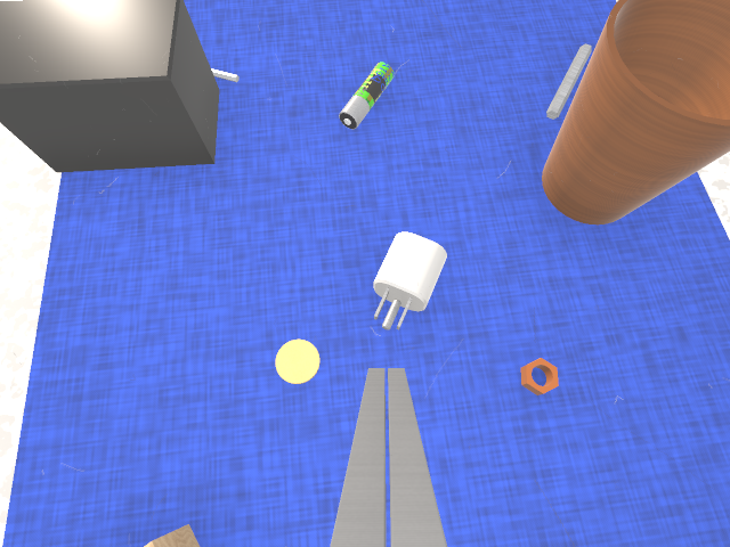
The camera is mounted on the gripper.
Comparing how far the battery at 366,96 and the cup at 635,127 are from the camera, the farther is the battery.
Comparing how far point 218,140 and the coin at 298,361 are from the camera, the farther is point 218,140.
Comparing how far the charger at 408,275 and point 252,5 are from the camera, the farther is point 252,5.
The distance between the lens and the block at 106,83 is 8.4 inches.
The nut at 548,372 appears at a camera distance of 9.0 inches.
